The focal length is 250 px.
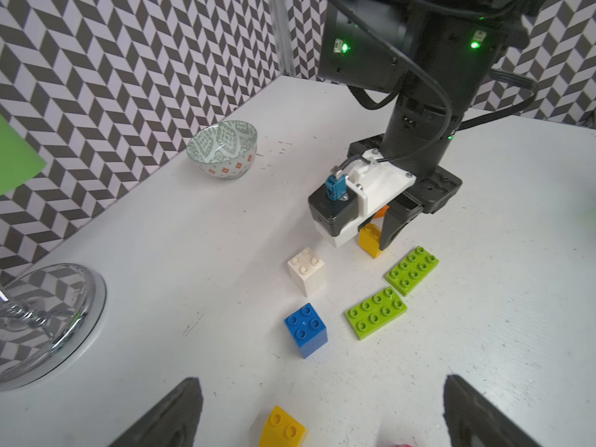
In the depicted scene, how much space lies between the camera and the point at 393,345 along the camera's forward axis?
25.1 cm

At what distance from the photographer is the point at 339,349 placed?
25.4cm

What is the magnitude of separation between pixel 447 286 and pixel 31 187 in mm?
560

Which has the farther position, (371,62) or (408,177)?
(408,177)

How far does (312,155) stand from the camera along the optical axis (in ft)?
1.52

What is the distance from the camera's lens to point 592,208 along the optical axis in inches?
12.82

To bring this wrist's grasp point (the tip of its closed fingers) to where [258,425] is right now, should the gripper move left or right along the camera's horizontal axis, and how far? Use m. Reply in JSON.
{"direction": "left", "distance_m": 0.040}

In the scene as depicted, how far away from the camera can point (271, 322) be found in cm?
28.0

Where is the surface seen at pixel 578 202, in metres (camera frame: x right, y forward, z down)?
(0.390, 0.334, -0.028)

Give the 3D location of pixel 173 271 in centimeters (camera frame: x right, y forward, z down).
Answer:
(-16.7, 34.0, 6.2)

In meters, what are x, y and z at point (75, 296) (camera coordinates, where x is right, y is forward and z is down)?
(-0.264, 0.303, 0.082)

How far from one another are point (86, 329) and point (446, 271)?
42.7 cm

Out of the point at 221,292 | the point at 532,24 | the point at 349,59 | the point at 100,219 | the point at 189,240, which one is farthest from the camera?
the point at 532,24

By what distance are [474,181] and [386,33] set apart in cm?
30.6

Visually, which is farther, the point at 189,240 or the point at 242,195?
the point at 242,195

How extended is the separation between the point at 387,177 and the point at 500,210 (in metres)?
0.23

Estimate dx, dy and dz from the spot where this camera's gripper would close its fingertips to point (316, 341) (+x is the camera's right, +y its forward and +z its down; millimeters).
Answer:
(16, 150, 54)

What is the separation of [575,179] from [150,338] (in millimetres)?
613

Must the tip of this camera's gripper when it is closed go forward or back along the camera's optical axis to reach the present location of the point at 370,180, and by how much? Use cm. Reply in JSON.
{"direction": "forward", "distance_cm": 12.9}

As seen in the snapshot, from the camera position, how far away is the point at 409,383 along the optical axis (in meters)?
0.23

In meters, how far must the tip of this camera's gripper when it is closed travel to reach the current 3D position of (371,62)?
0.18

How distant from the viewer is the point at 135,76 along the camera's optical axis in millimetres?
433

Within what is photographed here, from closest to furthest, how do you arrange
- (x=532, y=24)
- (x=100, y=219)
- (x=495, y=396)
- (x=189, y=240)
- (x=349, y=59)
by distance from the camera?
(x=349, y=59) → (x=495, y=396) → (x=189, y=240) → (x=100, y=219) → (x=532, y=24)

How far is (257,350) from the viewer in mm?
263

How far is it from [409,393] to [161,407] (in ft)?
0.75

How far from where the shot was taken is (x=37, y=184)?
367 millimetres

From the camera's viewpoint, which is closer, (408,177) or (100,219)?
(408,177)
